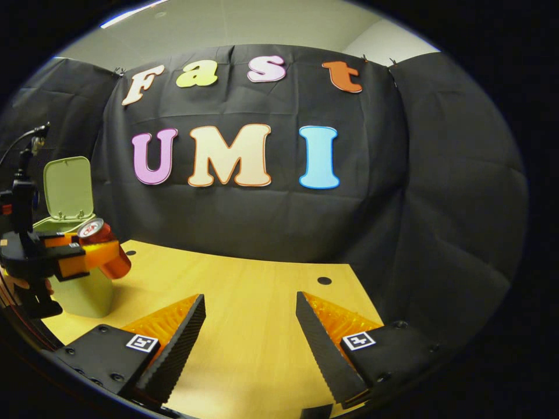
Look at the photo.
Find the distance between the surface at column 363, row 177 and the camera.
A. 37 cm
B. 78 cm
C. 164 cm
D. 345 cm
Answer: B.
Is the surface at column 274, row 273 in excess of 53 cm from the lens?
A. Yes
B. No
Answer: A.
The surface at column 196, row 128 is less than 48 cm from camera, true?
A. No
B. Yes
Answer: A.
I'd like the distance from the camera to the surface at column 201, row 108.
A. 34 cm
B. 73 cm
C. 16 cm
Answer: B.
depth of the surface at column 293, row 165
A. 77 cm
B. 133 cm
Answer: A.
